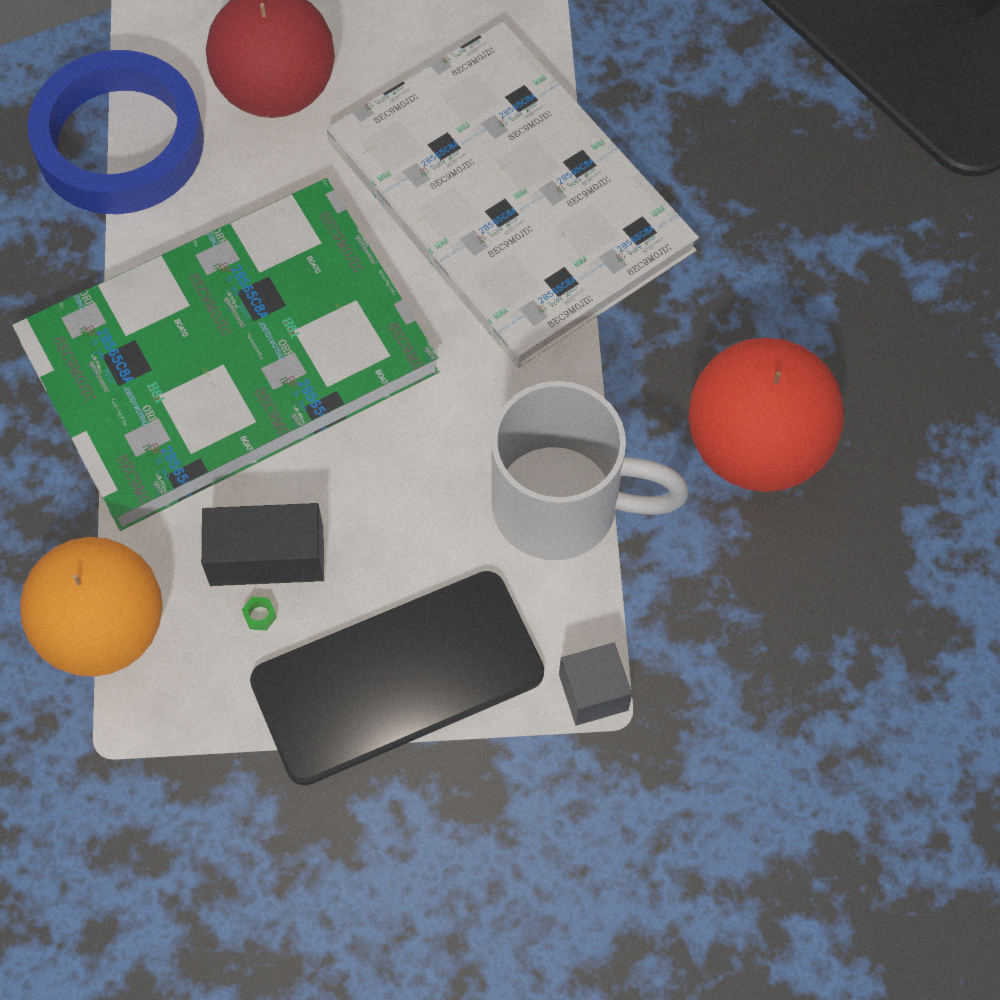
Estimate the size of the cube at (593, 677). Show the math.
Actual size ≈ 3.7 cm
Opposite edges: (585, 650), (605, 716)
Size in the image = √((605 - 585)² + (716 - 650)²) = 69 px
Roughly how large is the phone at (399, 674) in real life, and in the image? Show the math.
Actual size ≈ 14.6 cm
Opposite edges: (270, 730), (523, 622)
Size in the image = √((523 - 270)² + (730 - 622)²) = 275 px
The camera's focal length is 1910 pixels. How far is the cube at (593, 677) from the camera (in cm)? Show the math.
Depth = focal length · actual size / size in the image = 1910 · 3.7 / 69 = 102.4 cm
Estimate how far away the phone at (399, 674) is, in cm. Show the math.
Depth = focal length · actual size / size in the image = 1910 · 14.6 / 275 = 101.4 cm
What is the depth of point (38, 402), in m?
1.087
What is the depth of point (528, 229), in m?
1.116
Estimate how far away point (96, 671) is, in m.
0.987
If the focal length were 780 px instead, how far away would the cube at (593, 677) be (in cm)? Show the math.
Depth = focal length · actual size / size in the image = 780 · 3.7 / 69 = 41.8 cm
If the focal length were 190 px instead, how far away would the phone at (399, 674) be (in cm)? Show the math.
Depth = focal length · actual size / size in the image = 190 · 14.6 / 275 = 10.1 cm
